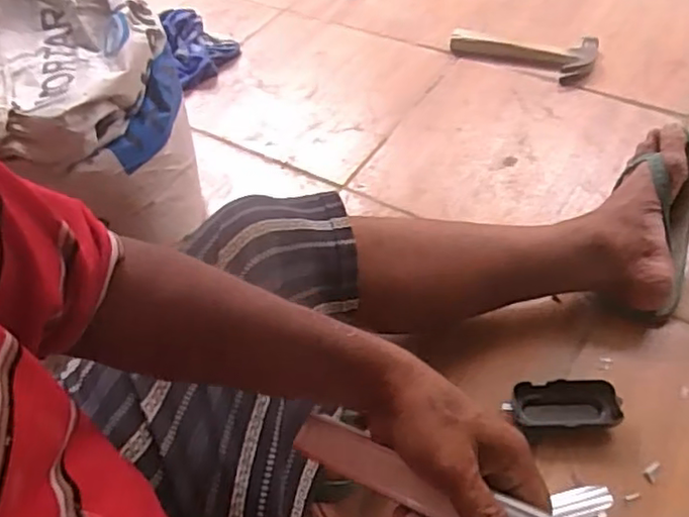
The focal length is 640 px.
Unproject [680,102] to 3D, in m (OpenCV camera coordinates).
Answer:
(0.532, -0.247, 1.021)

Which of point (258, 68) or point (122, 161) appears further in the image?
point (258, 68)

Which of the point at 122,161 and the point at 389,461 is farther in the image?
the point at 122,161

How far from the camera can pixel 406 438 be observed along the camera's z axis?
1.336 feet

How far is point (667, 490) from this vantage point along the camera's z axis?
649 millimetres

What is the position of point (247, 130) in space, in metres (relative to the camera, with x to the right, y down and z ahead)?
(-0.163, -0.213, 1.077)

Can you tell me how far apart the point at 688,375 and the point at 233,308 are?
0.553m

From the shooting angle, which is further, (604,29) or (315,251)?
(604,29)

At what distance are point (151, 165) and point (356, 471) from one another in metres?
0.462

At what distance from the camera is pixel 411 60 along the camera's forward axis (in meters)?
1.177

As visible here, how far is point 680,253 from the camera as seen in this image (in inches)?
31.55

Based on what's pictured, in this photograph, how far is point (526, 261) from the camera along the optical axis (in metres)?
0.741

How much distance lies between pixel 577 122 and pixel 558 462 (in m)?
0.569

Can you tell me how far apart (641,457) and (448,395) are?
36.7 cm

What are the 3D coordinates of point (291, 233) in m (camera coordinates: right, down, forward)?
(-0.053, -0.025, 0.649)

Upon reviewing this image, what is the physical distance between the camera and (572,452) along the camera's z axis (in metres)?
0.665

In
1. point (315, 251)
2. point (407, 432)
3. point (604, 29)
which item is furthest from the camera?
point (604, 29)

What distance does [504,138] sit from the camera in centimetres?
100.2

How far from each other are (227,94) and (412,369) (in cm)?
84.5

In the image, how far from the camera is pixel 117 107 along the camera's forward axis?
2.271 feet

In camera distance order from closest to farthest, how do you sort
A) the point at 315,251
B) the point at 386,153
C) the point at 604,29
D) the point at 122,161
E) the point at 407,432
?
the point at 407,432 → the point at 315,251 → the point at 122,161 → the point at 386,153 → the point at 604,29

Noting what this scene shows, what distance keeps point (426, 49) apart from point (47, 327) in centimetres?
96.6

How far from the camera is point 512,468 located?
0.414 m
